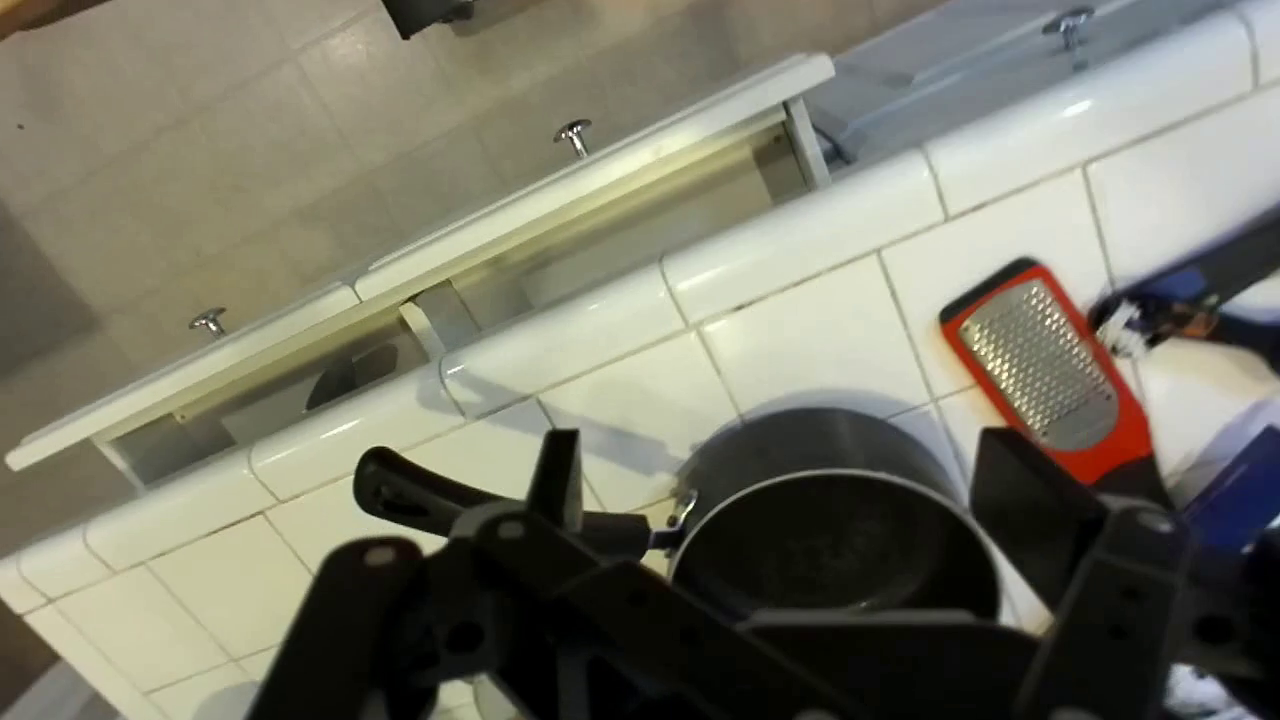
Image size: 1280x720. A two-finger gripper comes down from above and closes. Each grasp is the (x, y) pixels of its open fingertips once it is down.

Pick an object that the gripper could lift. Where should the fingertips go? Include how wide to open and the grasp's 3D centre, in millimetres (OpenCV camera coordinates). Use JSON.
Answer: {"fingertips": [[775, 409], [822, 483]], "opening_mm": 60, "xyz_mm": [90, 48, 433]}

